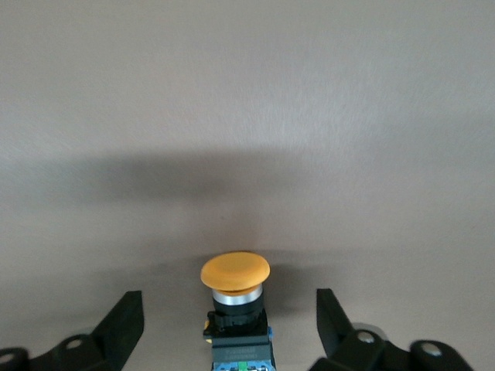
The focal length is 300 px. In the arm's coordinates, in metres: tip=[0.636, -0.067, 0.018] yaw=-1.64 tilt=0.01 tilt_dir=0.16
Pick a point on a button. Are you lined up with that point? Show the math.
Button: pixel (234, 273)
Spot straight below the gripper: (229, 295)
Error right in the image ≈ 0.002 m
Error up in the image ≈ 0.011 m
Image right, in the arm's axes = (cos(yaw), sin(yaw)) = (cos(-1.64), sin(-1.64)) = (-0.069, -0.998)
Image up, in the arm's axes = (-sin(yaw), cos(yaw)) = (0.998, -0.069)
Move = error right × image right + error up × image up = 0.002 × (-0.069, -0.998) + 0.011 × (0.998, -0.069) = (0.011, -0.003) m
New position = tip + move = (0.636, -0.067) + (0.011, -0.003) = (0.647, -0.070) m
Length of the move = √(0.011² + (-0.003)²) = 0.011 m
Lined up (within 0.02 m)? 0.011 < 0.02, so yes
